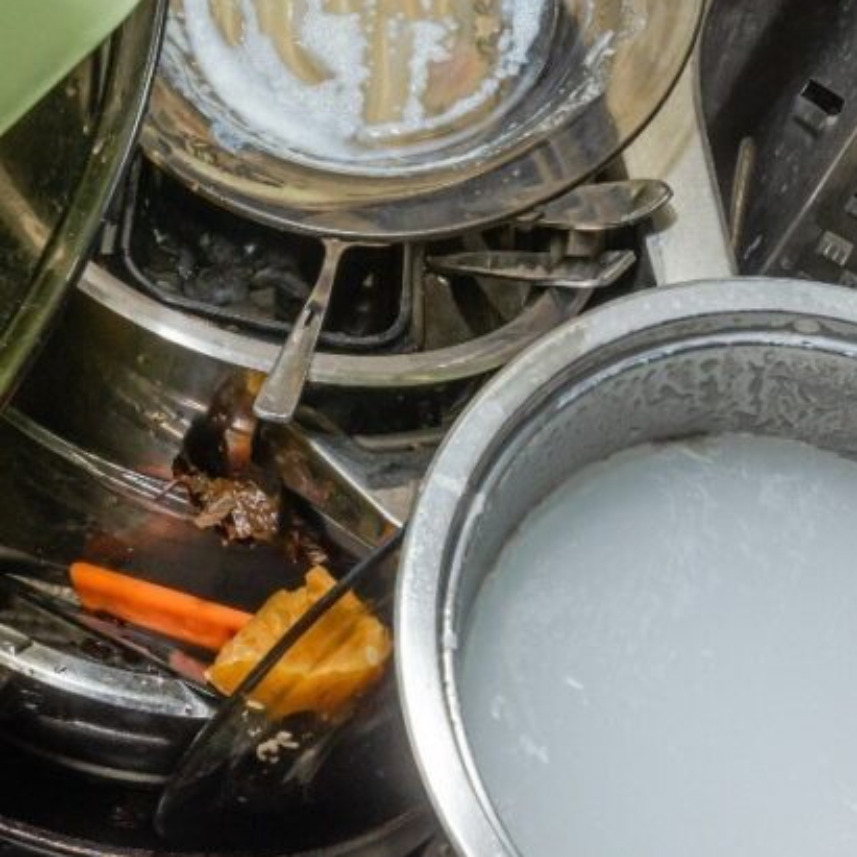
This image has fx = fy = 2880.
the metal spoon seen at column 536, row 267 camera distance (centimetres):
104
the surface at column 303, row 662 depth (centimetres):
92
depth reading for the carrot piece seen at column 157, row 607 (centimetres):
100
